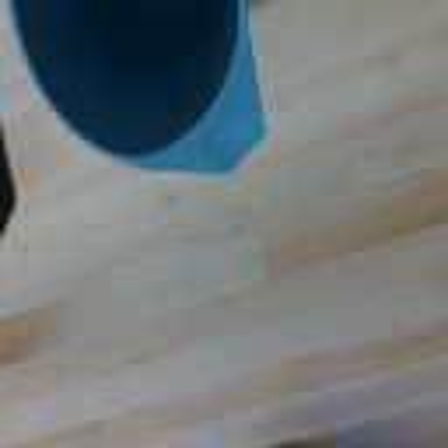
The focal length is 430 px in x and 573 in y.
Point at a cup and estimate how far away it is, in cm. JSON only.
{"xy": [131, 78], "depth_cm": 20.0}
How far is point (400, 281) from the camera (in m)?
0.332
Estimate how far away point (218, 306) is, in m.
0.339
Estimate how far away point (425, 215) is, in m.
0.304
